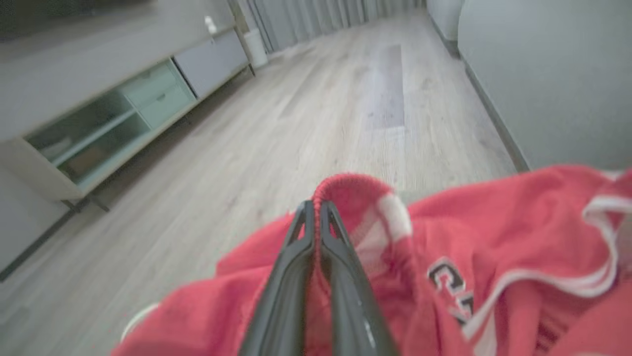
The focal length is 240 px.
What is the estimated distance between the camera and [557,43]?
0.41 meters

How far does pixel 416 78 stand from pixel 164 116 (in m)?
1.57

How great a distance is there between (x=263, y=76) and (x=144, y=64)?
3.265 feet

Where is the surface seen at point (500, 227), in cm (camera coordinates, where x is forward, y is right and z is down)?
(14.5, 11.3, 2.4)

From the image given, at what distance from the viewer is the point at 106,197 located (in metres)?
1.42

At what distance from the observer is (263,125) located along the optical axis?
1.46 meters

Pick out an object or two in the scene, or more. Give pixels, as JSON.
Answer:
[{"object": "garment", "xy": [494, 257]}]

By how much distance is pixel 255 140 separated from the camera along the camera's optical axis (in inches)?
52.55

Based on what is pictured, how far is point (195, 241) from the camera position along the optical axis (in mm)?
870

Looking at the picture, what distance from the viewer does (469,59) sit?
3.014 feet

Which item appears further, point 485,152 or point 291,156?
point 291,156

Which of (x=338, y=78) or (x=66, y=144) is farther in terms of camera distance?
(x=338, y=78)

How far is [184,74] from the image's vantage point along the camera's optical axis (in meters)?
1.70

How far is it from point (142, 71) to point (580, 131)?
190.4 cm

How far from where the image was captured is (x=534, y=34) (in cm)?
48.0

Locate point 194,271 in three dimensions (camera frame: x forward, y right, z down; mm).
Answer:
(758, -386, 262)

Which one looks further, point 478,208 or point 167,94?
point 167,94

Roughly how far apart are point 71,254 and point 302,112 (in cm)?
134.3
